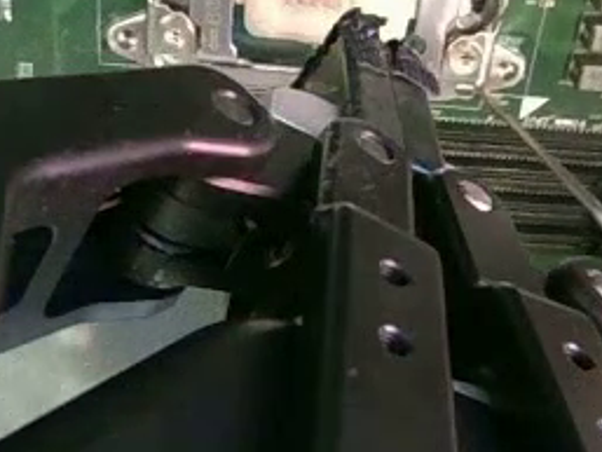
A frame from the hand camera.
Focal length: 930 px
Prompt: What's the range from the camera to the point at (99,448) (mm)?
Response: 69

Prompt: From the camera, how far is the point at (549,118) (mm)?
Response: 238

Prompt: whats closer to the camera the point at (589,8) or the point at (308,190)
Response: point at (308,190)

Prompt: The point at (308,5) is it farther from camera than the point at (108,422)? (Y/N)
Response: Y

